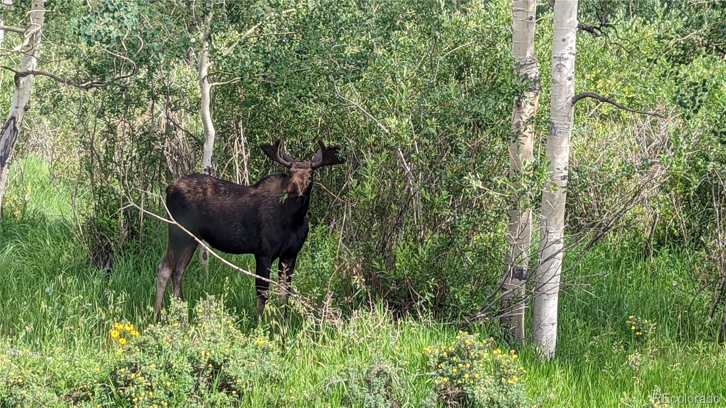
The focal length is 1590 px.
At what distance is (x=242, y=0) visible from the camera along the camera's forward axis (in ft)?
55.2

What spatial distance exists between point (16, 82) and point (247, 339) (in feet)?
19.9

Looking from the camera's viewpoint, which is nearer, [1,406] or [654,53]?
[1,406]

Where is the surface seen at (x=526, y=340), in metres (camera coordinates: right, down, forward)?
(1.50, 1.25, 14.62)

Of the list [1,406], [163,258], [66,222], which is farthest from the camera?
[66,222]

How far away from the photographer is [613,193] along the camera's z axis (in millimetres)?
18953

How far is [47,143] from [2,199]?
5373 mm

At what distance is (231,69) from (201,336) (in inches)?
204

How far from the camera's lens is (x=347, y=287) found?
15.0 meters

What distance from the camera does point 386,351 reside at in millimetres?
13008

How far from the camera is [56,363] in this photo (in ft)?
40.6

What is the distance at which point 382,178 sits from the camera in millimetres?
15023

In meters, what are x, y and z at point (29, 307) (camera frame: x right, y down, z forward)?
(-3.34, 1.03, 15.95)

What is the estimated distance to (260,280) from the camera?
621 inches

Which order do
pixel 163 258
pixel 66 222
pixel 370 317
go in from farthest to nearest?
pixel 66 222 > pixel 163 258 > pixel 370 317

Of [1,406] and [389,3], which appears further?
[389,3]

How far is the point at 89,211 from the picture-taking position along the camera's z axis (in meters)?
19.8

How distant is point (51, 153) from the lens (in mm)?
26266

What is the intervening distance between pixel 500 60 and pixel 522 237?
1632 mm

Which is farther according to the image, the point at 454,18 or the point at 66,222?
the point at 66,222

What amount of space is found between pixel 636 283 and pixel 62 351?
285 inches

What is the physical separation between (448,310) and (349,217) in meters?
1.53

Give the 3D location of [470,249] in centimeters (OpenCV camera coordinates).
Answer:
(97, 41, 1434)
